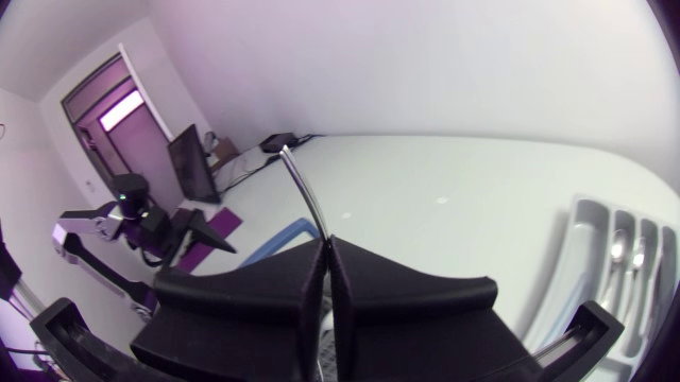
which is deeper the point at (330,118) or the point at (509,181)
point at (330,118)

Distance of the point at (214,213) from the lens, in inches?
39.0

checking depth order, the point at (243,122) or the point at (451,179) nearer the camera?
point at (451,179)

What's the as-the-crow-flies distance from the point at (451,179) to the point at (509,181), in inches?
5.6

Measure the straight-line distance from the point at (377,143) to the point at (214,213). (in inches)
29.9

